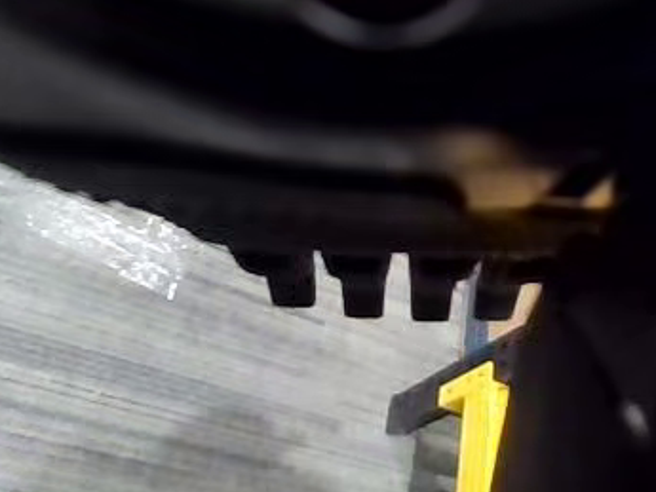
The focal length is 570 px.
**How much distance separates the camera from pixel [234, 344]? Report lengths in cm.**
66.5

**Depth estimate for pixel [116, 211], please. Report lengths in cm.**
68.3

**How far are pixel [234, 344] and pixel [451, 130] from each other? Report lengths in cm.**
63.6

**Which of pixel [208, 270] and pixel [451, 130] is at the front, depth-wise?**
pixel [451, 130]

